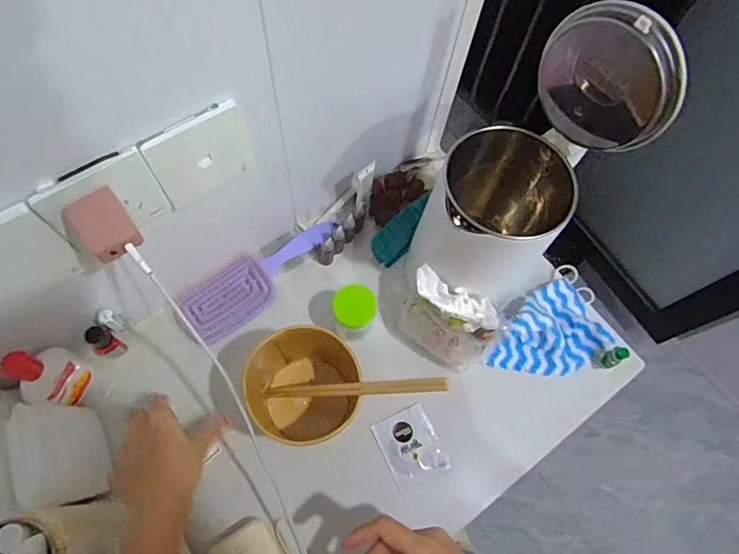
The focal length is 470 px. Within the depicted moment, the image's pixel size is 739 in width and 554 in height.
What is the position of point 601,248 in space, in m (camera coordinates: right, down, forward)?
(0.668, -0.081, 1.388)

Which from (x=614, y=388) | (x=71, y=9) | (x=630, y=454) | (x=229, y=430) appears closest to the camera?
(x=71, y=9)

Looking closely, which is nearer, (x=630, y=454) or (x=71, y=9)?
(x=71, y=9)

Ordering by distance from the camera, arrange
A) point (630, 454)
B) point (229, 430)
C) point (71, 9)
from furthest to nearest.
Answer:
1. point (630, 454)
2. point (229, 430)
3. point (71, 9)

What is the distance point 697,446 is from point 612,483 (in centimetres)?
27.2

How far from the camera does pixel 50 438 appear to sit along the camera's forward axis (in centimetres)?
44.8

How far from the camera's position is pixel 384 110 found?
0.551 meters

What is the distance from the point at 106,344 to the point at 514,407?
47.4 centimetres

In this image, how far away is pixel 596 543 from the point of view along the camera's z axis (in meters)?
1.241

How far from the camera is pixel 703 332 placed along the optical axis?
1.382 m

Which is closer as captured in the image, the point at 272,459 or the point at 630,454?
the point at 272,459

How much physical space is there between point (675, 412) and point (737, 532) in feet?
1.060

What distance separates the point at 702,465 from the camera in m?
1.330

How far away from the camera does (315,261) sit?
0.612 metres

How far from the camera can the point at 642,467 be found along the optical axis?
4.327ft

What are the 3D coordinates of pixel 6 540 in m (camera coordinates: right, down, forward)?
(-0.270, 0.196, 0.341)

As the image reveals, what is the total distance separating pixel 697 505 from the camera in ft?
4.262

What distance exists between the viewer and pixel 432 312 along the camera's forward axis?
1.669 ft

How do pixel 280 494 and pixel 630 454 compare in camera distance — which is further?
pixel 630 454

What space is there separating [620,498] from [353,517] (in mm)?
1099

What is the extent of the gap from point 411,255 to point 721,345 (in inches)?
47.97

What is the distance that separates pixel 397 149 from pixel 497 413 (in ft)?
1.170

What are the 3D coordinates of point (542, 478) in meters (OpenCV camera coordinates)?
(0.465, 0.545, 1.297)
